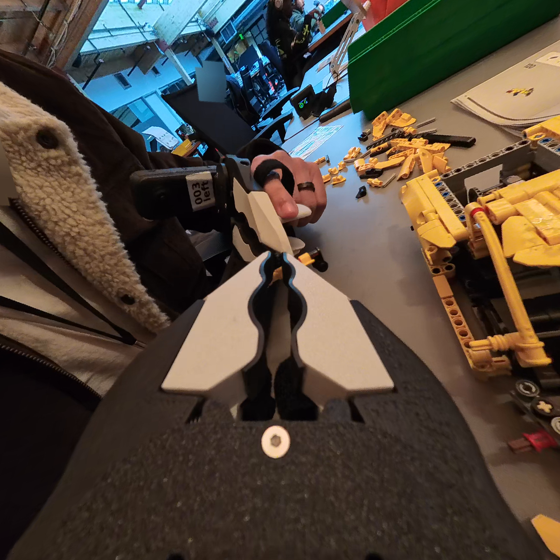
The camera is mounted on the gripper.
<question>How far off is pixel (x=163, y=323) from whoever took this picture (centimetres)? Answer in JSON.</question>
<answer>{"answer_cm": 28.1}</answer>
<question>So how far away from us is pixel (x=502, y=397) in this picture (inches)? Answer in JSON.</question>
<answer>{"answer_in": 5.0}</answer>
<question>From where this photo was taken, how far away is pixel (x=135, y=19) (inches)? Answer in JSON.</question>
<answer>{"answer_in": 188.1}</answer>
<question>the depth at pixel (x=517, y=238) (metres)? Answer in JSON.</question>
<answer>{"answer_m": 0.110}</answer>
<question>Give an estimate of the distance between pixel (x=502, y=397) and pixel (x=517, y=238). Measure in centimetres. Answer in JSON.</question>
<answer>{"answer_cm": 8.6}</answer>
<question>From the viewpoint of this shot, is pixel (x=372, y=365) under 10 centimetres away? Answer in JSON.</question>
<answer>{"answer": true}</answer>
